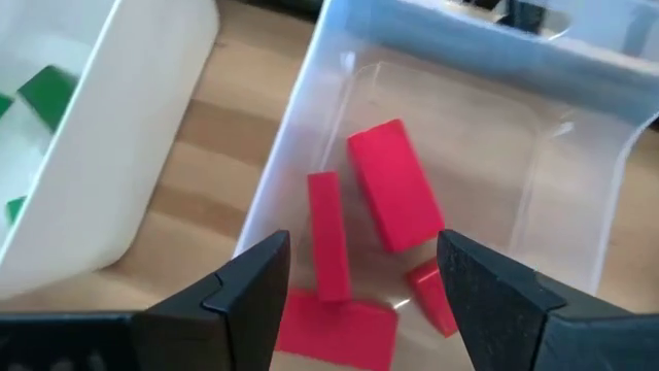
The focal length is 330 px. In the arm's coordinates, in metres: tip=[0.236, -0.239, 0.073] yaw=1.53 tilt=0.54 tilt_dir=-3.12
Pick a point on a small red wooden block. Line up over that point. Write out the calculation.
Small red wooden block: pixel (327, 231)
Spot straight below the gripper: (359, 244)
Gap right in the picture ≈ -0.016 m
Gap up in the picture ≈ 0.006 m
Picture right, in the arm's axes = (cos(yaw), sin(yaw)) = (cos(1.53), sin(1.53)) = (0.041, 0.999)
Picture up, in the arm's axes = (-sin(yaw), cos(yaw)) = (-0.999, 0.041)
Move = gap right × picture right + gap up × picture up = -0.016 × (0.041, 0.999) + 0.006 × (-0.999, 0.041) = (-0.007, -0.016) m
New position = tip + move = (0.236, -0.239) + (-0.007, -0.016) = (0.229, -0.255) m
Length of the move = √((-0.007)² + (-0.016)²) = 0.017 m
Lined up before moving (within 0.02 m)? 0.017 < 0.02, so yes
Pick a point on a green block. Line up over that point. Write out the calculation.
Green block: pixel (46, 92)
Spot straight below the gripper: (359, 244)
Gap right in the picture ≈ -0.174 m
Gap up in the picture ≈ 0.083 m
Picture right, in the arm's axes = (cos(yaw), sin(yaw)) = (cos(1.53), sin(1.53)) = (0.041, 0.999)
Picture up, in the arm's axes = (-sin(yaw), cos(yaw)) = (-0.999, 0.041)
Move = gap right × picture right + gap up × picture up = -0.174 × (0.041, 0.999) + 0.083 × (-0.999, 0.041) = (-0.090, -0.170) m
New position = tip + move = (0.236, -0.239) + (-0.090, -0.170) = (0.146, -0.409) m
Length of the move = √((-0.090)² + (-0.170)²) = 0.192 m
Lined up before moving (within 0.02 m)? 0.192 ≥ 0.02, so no
